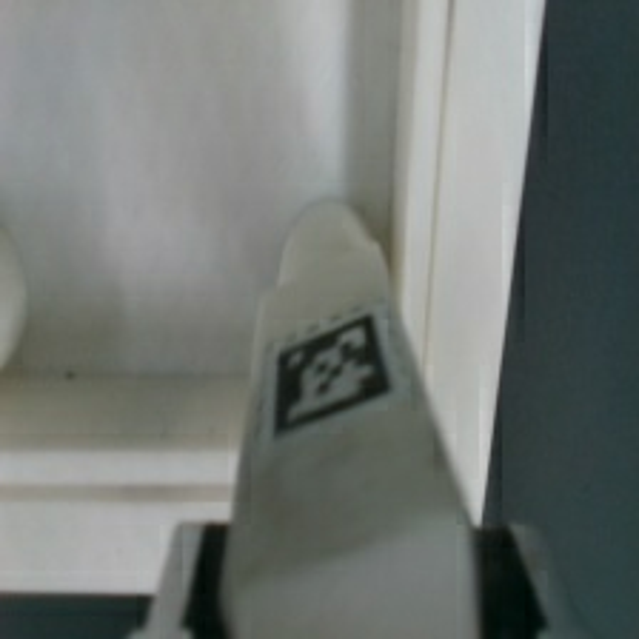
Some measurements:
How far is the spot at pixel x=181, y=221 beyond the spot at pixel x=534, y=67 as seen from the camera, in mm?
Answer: 35
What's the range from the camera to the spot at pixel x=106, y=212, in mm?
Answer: 140
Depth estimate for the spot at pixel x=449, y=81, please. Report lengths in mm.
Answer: 106
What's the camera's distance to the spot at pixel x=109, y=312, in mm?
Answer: 147
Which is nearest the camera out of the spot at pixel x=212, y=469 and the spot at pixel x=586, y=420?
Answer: spot at pixel x=212, y=469
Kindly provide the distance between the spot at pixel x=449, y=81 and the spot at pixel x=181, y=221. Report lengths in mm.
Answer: 83
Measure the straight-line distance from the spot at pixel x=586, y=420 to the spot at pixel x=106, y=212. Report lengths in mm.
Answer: 168
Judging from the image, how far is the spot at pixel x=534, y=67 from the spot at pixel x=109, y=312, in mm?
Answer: 130
